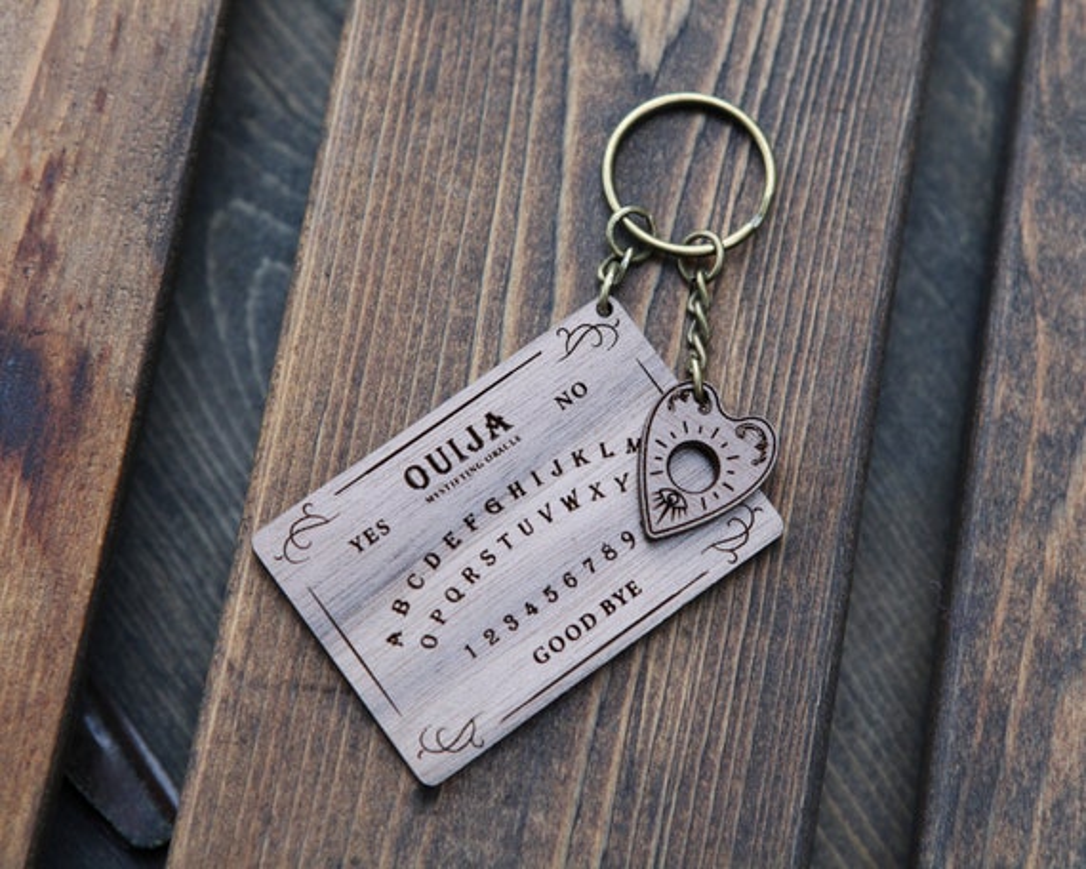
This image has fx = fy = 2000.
What's the physical length of the metal chain link at (700, 309)?
a: 0.012 meters
b: 0.120 meters
c: 0.025 meters
d: 0.055 meters
c: 0.025 meters
Let's figure out how wide the round key ring at (688, 103) is. In m, please.
0.026 meters
Quick check: the planchette charm at (698, 462) wider than 0.01 meters?
a: Yes
b: No
a: Yes
How far is the planchette charm at (698, 462) from me, looking through this camera?
a: 0.136 meters
b: 0.288 meters
c: 0.064 meters
d: 0.610 meters
b: 0.288 meters
